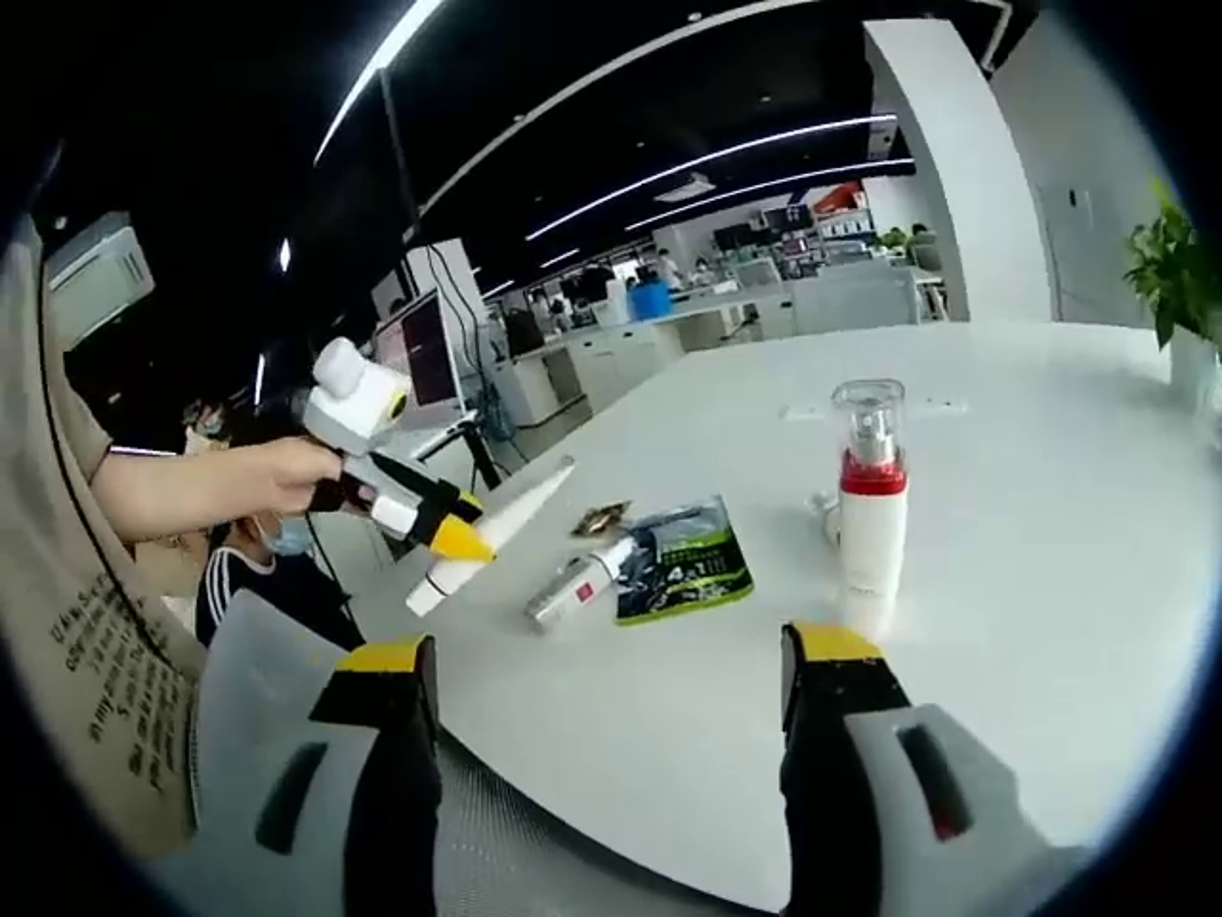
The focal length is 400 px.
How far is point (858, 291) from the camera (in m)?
0.959
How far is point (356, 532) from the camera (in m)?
1.660
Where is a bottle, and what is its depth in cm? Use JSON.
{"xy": [871, 463], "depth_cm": 16.7}
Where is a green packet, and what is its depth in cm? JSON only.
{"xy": [684, 564], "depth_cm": 34.6}
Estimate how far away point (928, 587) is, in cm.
21.2
